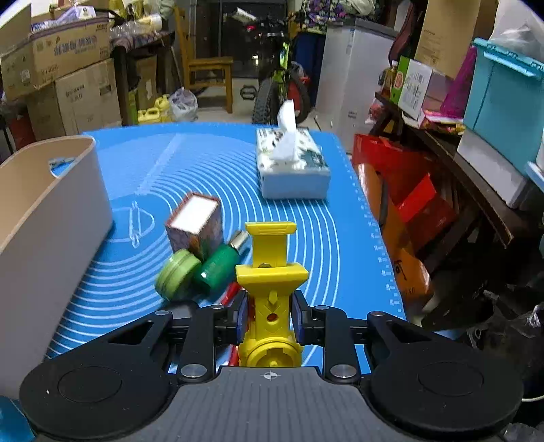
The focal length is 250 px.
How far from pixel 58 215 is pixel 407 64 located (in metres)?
1.096

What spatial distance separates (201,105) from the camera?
1905 millimetres

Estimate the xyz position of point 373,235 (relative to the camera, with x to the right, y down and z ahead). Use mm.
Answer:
(133, -5, 311)

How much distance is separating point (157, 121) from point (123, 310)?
1.429 metres

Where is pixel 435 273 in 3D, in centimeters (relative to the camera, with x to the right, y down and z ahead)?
(47.6, 9.9, 62.3)

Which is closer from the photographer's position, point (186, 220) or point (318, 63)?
point (186, 220)

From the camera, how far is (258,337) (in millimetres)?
120

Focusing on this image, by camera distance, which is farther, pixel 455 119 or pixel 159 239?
pixel 455 119

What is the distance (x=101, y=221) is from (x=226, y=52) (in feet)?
9.904

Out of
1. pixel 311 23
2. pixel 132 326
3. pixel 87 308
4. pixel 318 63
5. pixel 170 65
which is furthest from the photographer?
pixel 318 63

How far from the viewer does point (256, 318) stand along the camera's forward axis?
0.389 ft

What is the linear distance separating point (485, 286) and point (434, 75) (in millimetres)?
672

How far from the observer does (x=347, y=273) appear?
0.267 meters

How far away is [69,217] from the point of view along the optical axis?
0.612ft

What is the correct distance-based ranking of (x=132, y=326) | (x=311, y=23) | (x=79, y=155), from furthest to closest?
(x=311, y=23) → (x=79, y=155) → (x=132, y=326)

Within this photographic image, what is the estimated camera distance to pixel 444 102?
0.581 metres

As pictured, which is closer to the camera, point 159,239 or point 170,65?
point 159,239

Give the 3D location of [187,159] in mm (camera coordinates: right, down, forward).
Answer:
(-142, -137, 406)

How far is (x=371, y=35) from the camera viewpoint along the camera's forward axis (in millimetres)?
892

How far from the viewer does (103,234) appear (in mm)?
259

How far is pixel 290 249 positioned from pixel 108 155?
41.7 cm

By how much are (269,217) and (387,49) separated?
4.156 feet

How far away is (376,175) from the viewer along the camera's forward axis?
0.614 metres
